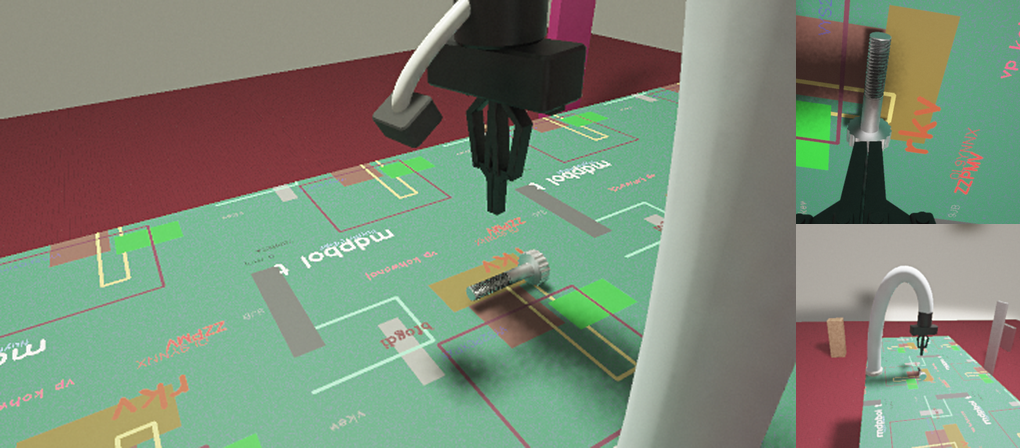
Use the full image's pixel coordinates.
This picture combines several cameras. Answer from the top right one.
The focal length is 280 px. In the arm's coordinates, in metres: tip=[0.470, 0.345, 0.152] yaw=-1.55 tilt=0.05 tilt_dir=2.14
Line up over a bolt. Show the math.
Bolt: at (873, 96)
Where the gripper would land: (879, 75)
Gap right in the picture ≈ -0.005 m
Gap up in the picture ≈ -0.016 m
Picture right, in the arm's axes = (cos(yaw), sin(yaw)) = (cos(-1.55), sin(-1.55)) = (0.021, -1.000)
Picture up, in the arm's axes = (-sin(yaw), cos(yaw)) = (1.000, 0.021)
Move = gap right × picture right + gap up × picture up = -0.005 × (0.021, -1.000) + (-0.016) × (1.000, 0.021) = (-0.016, 0.005) m
New position = tip + move = (0.470, 0.345) + (-0.016, 0.005) = (0.454, 0.350) m
Distance to move = √((-0.016)² + 0.005²) = 0.017 m
Lined up before the move (within 0.02 m)? 0.017 < 0.02, so yes
